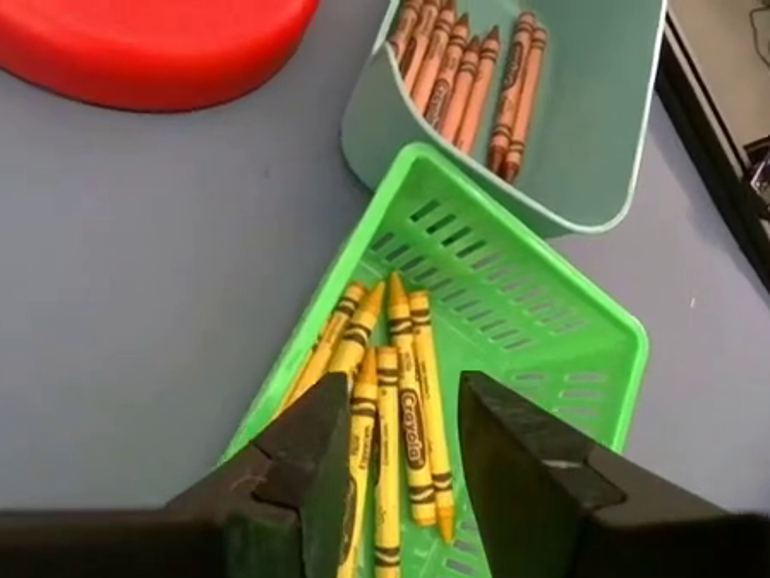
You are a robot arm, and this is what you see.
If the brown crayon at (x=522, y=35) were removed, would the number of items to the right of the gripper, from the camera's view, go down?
Yes.
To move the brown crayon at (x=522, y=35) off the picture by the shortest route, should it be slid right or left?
Right.
